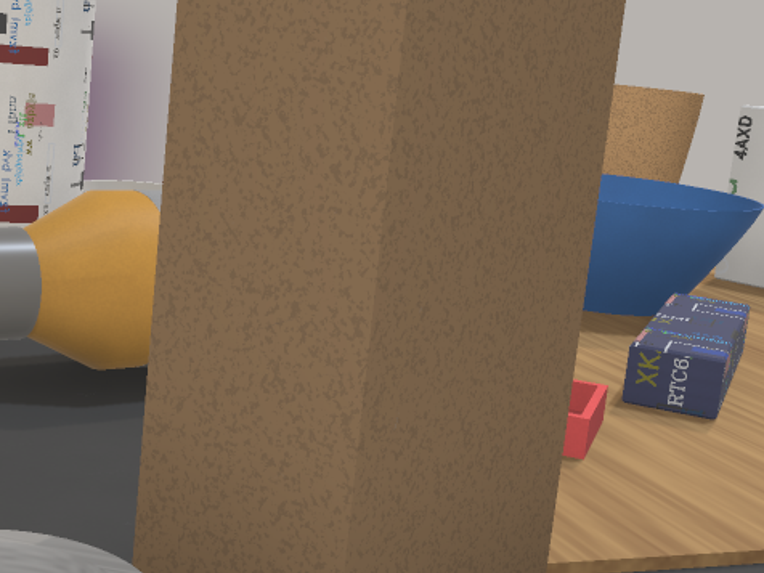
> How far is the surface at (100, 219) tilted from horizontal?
About 39 degrees
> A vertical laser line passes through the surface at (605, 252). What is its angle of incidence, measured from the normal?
About 58 degrees
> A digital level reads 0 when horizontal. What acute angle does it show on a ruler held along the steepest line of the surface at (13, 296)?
About 90 degrees
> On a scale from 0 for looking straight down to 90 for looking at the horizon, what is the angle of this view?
About 79 degrees
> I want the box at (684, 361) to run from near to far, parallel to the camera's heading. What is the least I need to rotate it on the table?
About 18 degrees
